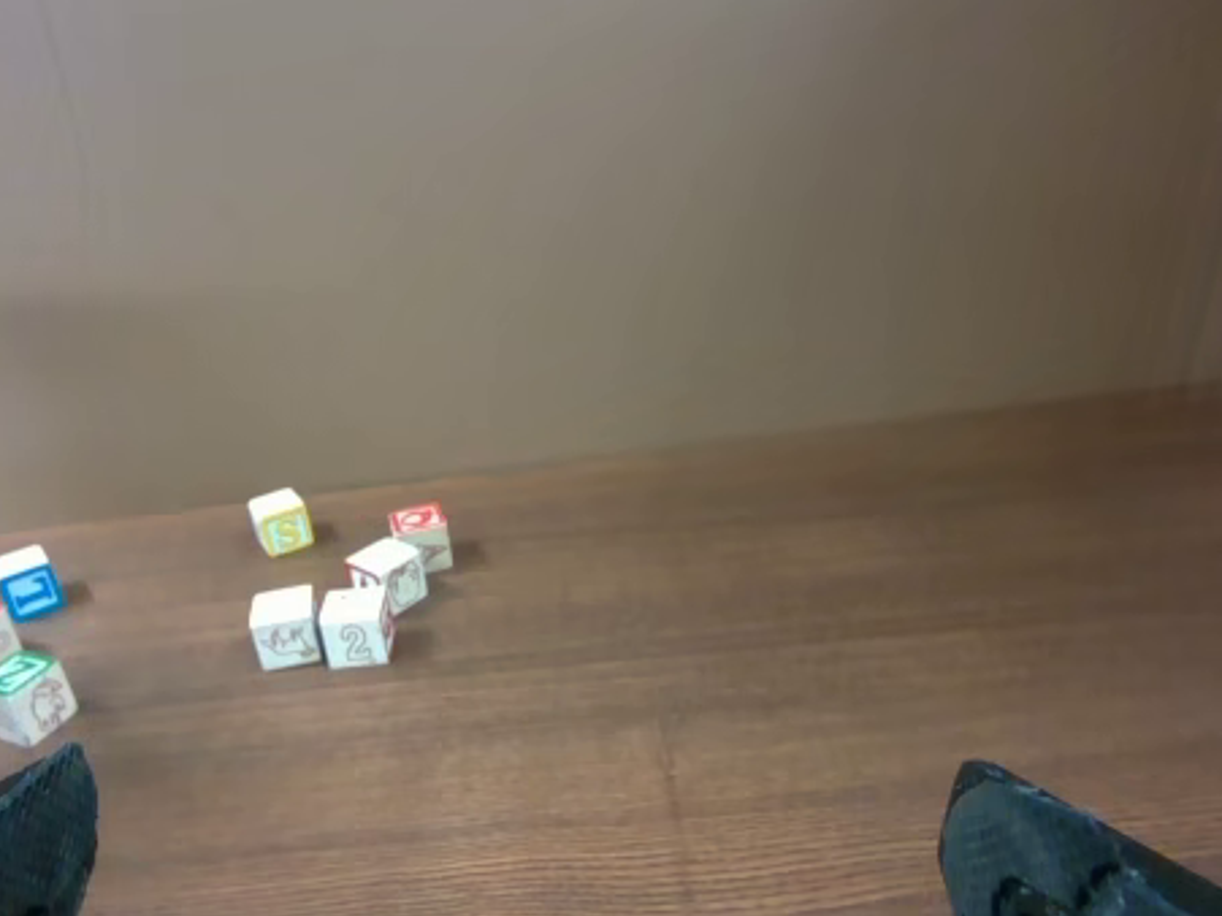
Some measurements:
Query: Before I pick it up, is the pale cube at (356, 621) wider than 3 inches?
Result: No
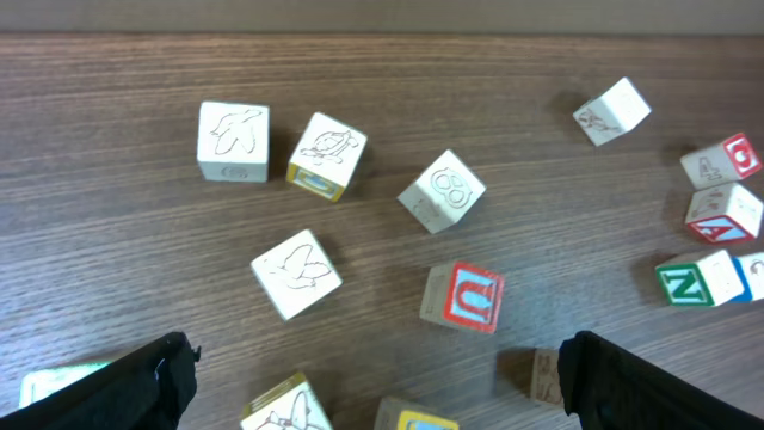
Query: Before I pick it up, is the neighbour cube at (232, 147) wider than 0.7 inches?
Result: Yes
